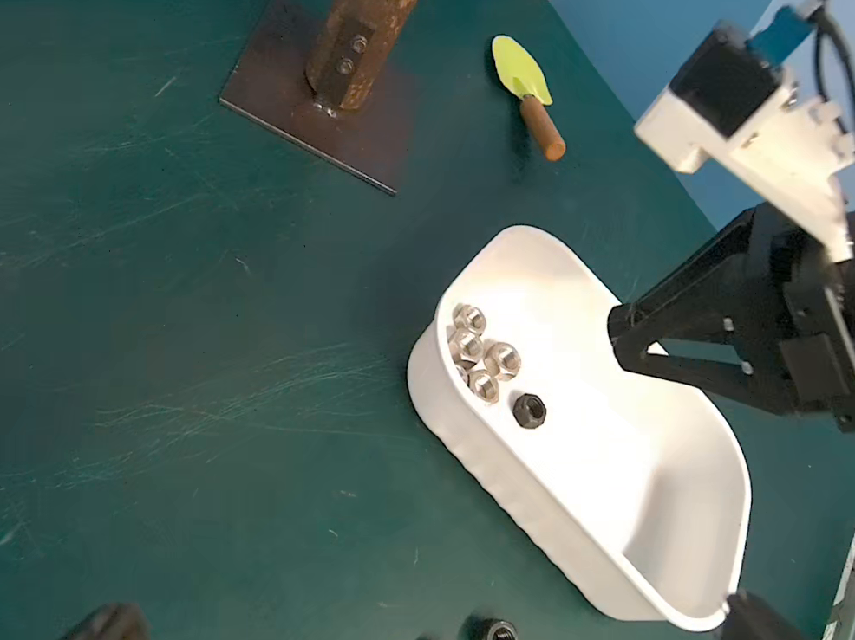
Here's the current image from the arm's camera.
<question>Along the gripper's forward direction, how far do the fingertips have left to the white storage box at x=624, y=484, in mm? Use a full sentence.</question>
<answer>The fingertips would draw even with the white storage box at x=624, y=484 after a forward move of 249 mm.</answer>
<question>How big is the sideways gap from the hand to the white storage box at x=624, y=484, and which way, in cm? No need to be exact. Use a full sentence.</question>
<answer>The lateral move that lines the hand up with the white storage box at x=624, y=484 is 14 cm to the right.</answer>
